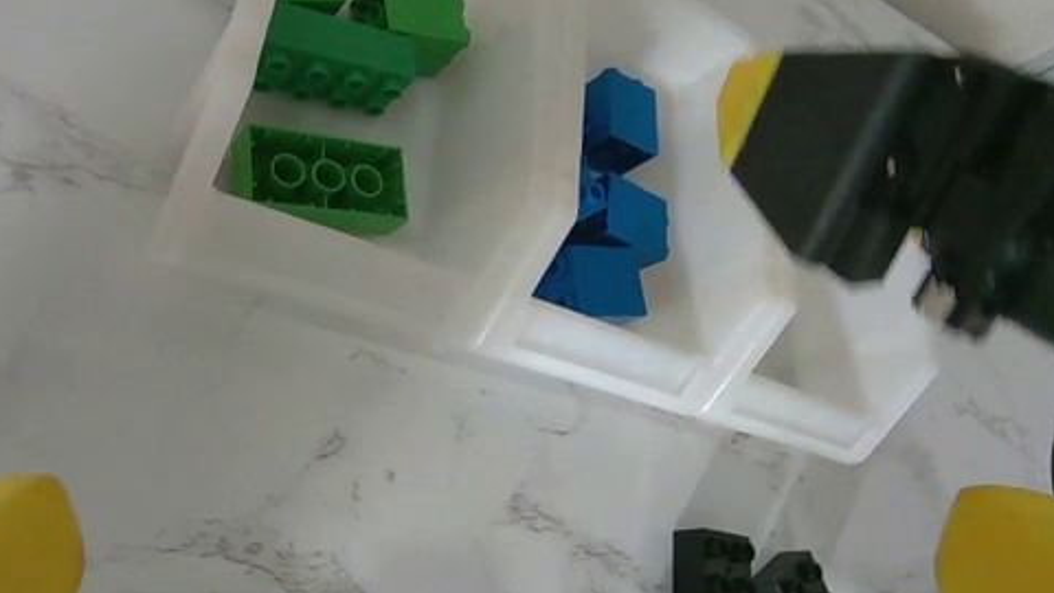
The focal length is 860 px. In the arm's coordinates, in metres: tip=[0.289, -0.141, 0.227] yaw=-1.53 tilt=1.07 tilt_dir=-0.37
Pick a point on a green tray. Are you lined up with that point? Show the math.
Green tray: pixel (471, 174)
Going straight down, the gripper lands at: (92, 587)
Error right in the picture: about 0.106 m
Error up in the picture: about 0.160 m
Picture right, in the arm's axes = (cos(yaw), sin(yaw)) = (cos(-1.53), sin(-1.53)) = (0.041, -0.999)
Picture up, in the arm's axes = (-sin(yaw), cos(yaw)) = (0.999, 0.041)
Move = error right * picture right + error up * picture up = 0.106 * (0.041, -0.999) + 0.160 * (0.999, 0.041) = (0.164, -0.099) m
New position = tip + move = (0.289, -0.141) + (0.164, -0.099) = (0.453, -0.240) m
Distance to move = sqrt(0.164^2 + (-0.099)^2) = 0.192 m
Lined up (within 0.02 m)? 0.192 >= 0.02, so no
